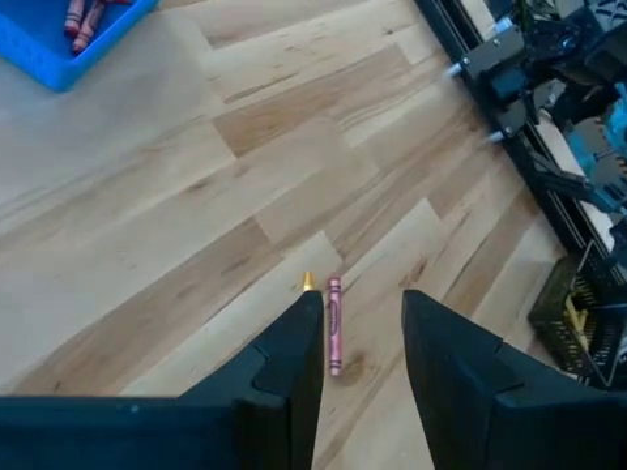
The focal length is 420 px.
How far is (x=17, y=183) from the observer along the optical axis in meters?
0.262

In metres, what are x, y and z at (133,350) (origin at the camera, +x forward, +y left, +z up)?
(0.271, 0.114, -0.073)

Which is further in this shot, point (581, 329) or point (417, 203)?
point (581, 329)

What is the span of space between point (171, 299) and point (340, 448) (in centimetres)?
17.4

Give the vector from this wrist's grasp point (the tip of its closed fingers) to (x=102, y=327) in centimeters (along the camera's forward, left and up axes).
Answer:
(15.6, 14.4, -3.7)

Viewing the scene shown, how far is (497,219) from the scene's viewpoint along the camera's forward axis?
0.529 meters

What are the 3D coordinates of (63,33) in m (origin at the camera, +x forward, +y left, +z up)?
(0.298, 0.173, 0.140)

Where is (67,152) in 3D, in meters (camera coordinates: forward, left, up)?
(0.281, 0.161, 0.054)

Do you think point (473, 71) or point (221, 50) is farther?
point (473, 71)

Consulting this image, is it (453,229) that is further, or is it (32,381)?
(453,229)

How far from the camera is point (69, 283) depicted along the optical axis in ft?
0.860

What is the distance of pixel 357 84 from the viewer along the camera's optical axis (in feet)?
1.489

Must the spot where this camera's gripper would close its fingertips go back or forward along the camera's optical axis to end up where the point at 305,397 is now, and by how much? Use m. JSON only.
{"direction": "back", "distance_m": 0.038}

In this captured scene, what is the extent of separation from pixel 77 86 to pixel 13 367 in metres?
0.185

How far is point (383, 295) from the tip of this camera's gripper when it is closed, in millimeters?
292

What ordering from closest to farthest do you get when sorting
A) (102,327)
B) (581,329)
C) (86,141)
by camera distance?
(102,327) → (86,141) → (581,329)

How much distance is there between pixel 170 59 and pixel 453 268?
1.120ft

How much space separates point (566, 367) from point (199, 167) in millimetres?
486

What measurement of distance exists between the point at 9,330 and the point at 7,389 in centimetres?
3.1

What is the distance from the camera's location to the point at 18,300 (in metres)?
0.246

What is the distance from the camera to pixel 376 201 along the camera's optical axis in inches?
16.60

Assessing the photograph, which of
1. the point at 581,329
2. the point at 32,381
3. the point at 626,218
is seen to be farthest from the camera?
the point at 581,329

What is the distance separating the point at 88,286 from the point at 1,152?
3.79 inches

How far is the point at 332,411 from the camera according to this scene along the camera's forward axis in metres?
0.333

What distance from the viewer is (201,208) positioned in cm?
32.1

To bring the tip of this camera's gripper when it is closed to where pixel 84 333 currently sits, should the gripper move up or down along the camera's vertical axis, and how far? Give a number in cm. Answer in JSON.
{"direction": "down", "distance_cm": 4.0}

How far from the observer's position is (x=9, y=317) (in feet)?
0.794
